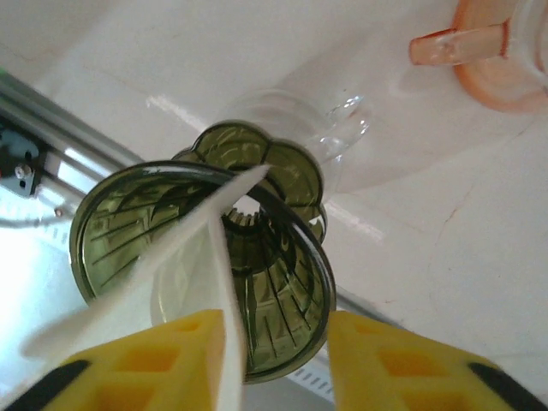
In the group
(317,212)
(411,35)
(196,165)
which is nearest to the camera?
(196,165)

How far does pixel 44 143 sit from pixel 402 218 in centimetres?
33.5

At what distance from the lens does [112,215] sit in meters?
0.13

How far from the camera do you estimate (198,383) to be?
0.07 m

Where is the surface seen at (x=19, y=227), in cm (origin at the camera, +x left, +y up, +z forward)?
(28.3, -2.4, 37.2)

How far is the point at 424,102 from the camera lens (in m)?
0.24

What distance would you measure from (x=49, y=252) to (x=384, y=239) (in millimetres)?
366

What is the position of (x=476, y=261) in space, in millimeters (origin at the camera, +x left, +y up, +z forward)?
(-177, -49, 290)

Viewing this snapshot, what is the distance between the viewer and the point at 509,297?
30.1 centimetres

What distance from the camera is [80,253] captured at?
0.13 m

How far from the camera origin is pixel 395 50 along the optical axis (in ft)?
0.75

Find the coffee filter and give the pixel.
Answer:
[157, 282]

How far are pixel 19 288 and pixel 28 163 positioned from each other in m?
0.20

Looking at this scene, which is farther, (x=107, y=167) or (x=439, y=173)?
(x=107, y=167)

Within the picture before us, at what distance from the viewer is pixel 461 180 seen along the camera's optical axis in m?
0.26

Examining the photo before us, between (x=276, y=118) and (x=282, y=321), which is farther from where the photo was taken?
(x=276, y=118)

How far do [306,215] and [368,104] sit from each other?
0.12 metres

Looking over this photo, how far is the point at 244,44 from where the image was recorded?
0.804 ft
